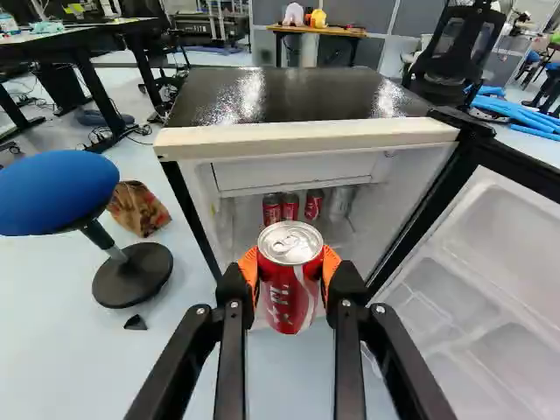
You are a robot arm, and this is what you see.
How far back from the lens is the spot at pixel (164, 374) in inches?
3.5
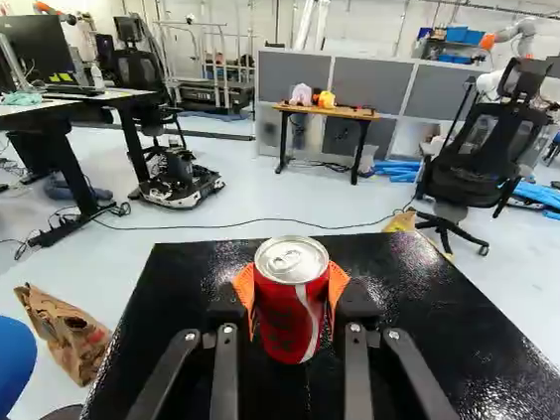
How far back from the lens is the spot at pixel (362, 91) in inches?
105.4
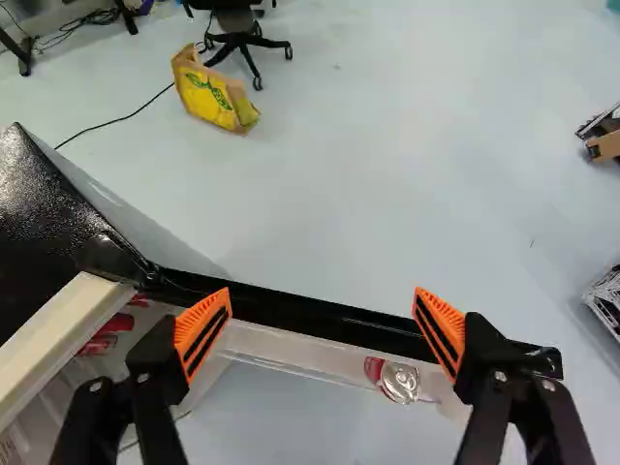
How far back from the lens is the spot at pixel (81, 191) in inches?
12.2
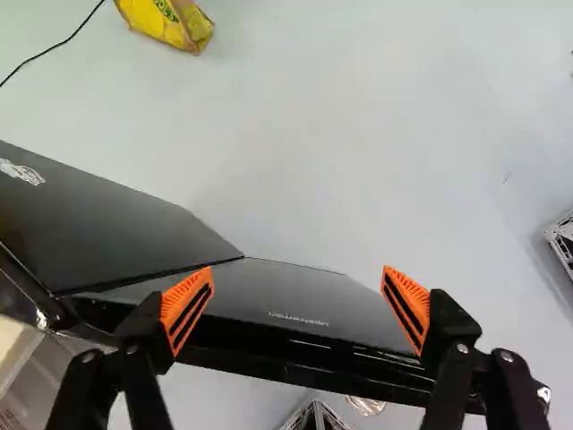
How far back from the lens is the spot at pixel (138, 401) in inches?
3.2
